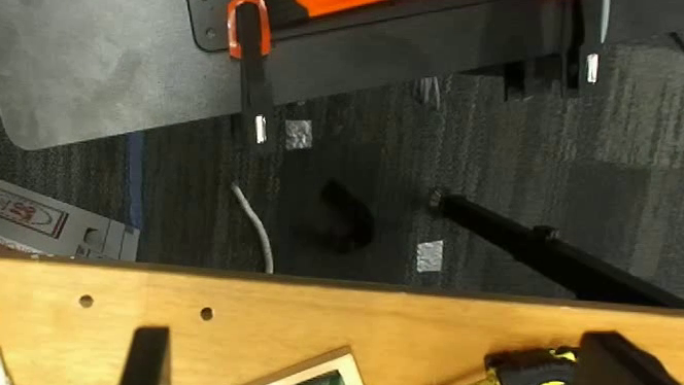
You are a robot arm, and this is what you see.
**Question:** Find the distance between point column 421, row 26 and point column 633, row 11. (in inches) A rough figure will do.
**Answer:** Around 6in.

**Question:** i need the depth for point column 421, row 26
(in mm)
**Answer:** Its depth is about 566mm.

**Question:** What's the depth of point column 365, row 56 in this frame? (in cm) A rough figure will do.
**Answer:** Approximately 56cm.

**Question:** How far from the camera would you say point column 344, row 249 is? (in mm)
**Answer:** Somewhere near 1506mm.

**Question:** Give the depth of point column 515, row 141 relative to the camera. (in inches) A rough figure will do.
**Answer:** Estimated at 61in.

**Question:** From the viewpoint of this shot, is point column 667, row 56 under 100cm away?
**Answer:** no

